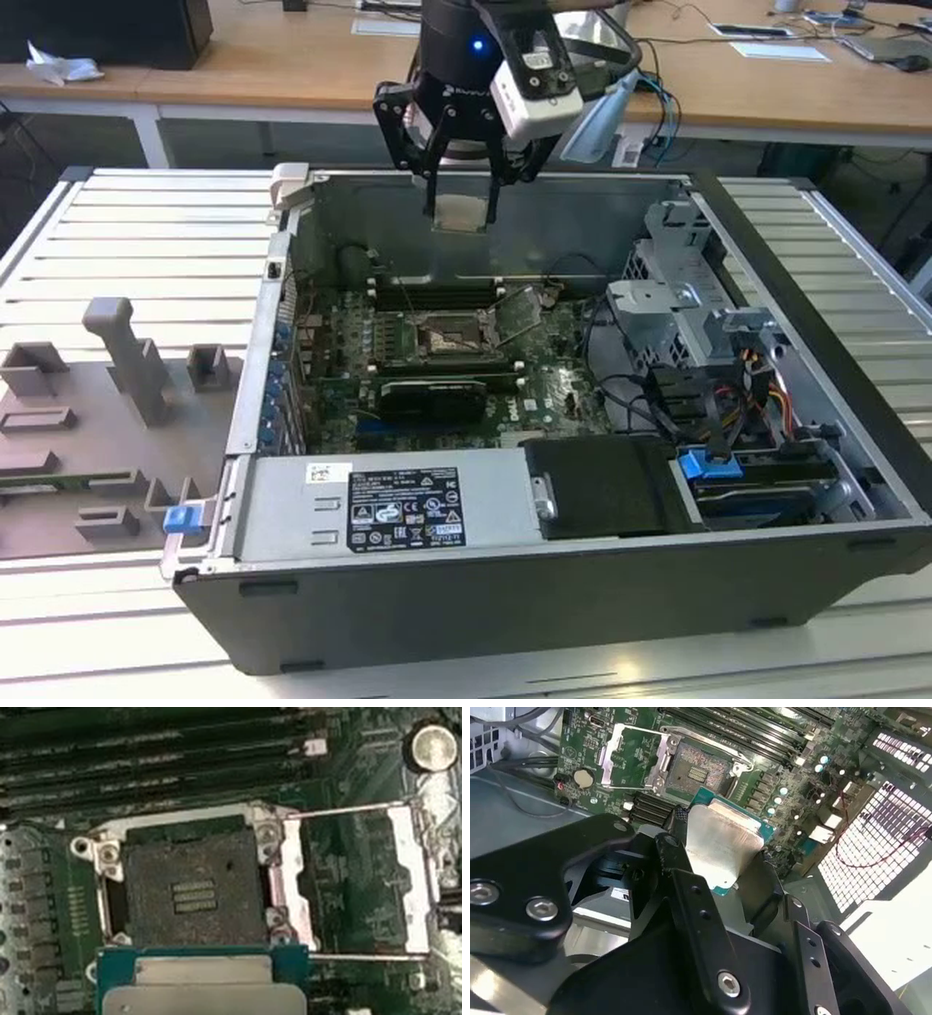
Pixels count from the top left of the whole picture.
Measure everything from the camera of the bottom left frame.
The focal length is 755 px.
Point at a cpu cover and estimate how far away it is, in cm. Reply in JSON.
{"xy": [373, 880], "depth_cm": 33.1}
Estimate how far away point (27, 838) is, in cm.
33.5
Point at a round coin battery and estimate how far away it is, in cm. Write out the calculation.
Position in the image: (430, 745)
Opposite edges: (406, 747), (459, 747)
Size in pixels = 459 - 406 = 53 px
Actual size ~ 2.3 cm
Distance = focal length * actual size / size in pixels = 755 * 2.3 / 53 = 32.8 cm
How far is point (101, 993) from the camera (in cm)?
15.8
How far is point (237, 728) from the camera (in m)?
0.335
